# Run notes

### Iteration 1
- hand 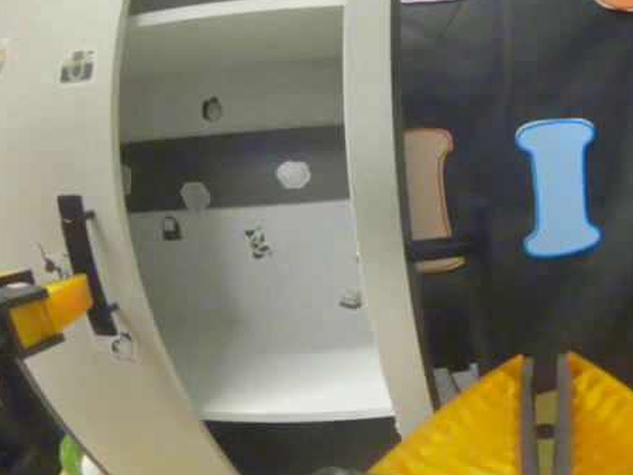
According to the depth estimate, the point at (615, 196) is 689 millimeters from the camera.

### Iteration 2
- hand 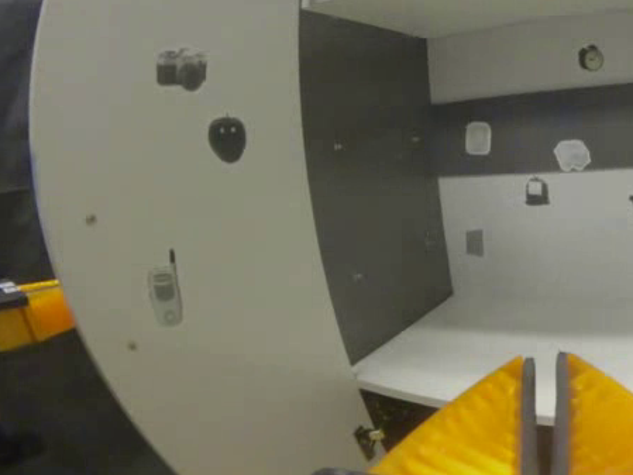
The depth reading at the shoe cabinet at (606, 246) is 506 millimeters.
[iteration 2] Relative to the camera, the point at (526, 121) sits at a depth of 537 millimeters.
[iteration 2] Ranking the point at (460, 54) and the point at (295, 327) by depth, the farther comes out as the point at (460, 54).
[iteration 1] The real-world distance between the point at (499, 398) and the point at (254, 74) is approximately 663 millimeters.
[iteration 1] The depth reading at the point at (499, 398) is 115 millimeters.
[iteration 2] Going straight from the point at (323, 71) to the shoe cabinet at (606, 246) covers 445 millimeters.
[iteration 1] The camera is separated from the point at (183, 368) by 607 millimeters.
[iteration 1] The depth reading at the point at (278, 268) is 740 millimeters.
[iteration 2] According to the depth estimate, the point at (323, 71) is 485 millimeters from the camera.
